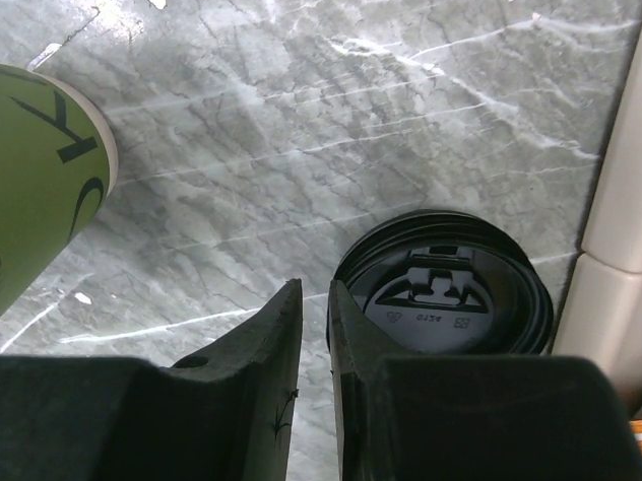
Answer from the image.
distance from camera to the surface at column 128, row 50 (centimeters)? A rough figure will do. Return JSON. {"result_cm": 15}
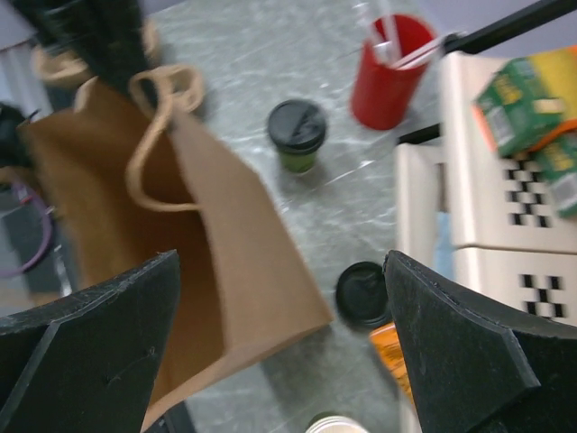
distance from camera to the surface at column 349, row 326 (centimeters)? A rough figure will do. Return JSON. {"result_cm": 53}
